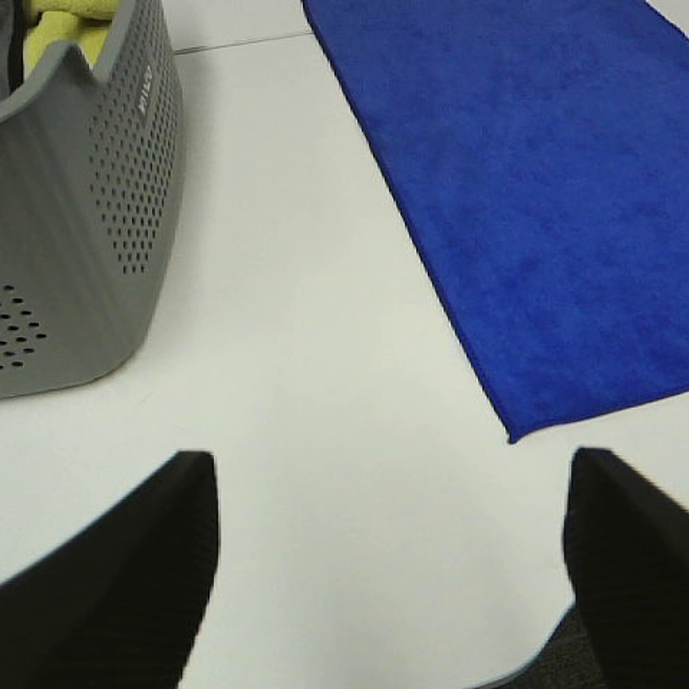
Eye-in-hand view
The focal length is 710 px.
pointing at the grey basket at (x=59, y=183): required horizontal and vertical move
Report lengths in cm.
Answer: left: 15.6cm, then up: 0.9cm
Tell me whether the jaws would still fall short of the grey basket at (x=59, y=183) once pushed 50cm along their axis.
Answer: no
